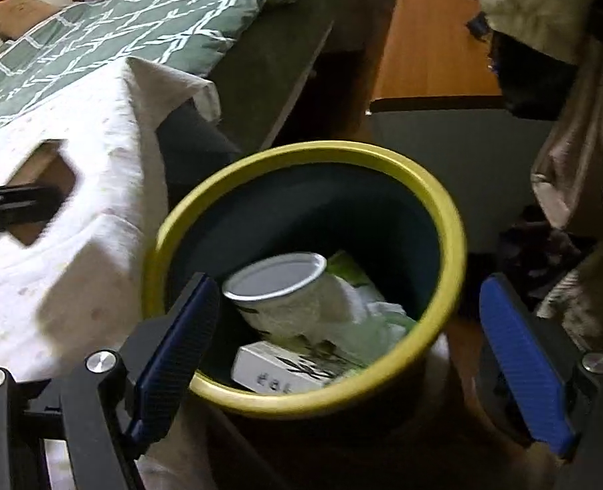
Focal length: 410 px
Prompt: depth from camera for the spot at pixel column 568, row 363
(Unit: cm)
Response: About 7.2 cm

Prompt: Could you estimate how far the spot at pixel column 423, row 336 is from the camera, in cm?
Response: About 21.5 cm

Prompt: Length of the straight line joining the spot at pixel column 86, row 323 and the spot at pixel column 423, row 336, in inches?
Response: About 7.6 in

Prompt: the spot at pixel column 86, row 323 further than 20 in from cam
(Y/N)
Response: N

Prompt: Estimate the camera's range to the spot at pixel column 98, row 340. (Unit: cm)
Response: About 20.9 cm

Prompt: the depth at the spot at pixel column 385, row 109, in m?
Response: About 0.601 m

